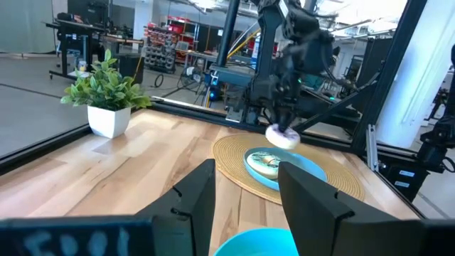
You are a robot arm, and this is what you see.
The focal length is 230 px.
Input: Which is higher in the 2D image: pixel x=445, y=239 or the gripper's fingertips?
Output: The gripper's fingertips
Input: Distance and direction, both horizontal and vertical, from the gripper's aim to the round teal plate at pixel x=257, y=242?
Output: Right 2.2 cm, then down 16.1 cm
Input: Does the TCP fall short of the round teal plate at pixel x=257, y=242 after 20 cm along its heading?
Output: No
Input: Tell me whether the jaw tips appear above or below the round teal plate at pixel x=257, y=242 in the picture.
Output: Above
